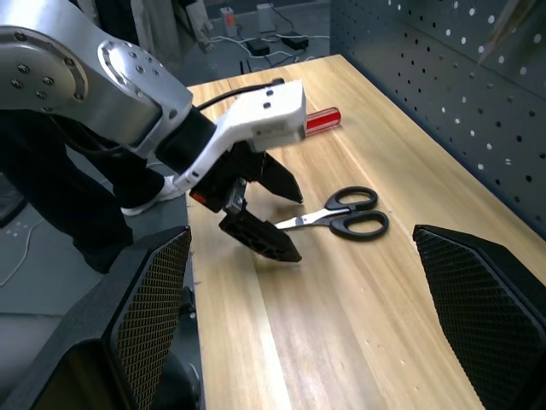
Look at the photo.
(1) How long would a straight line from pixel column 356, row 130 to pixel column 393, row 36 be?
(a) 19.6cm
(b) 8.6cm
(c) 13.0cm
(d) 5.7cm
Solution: (c) 13.0cm
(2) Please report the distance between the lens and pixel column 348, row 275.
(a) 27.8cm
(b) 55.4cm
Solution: (a) 27.8cm
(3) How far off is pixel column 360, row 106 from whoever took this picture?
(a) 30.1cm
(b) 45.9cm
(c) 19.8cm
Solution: (b) 45.9cm
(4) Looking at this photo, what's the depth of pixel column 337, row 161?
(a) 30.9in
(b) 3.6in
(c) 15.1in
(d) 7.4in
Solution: (c) 15.1in
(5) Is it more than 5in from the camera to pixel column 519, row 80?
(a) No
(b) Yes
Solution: (b) Yes
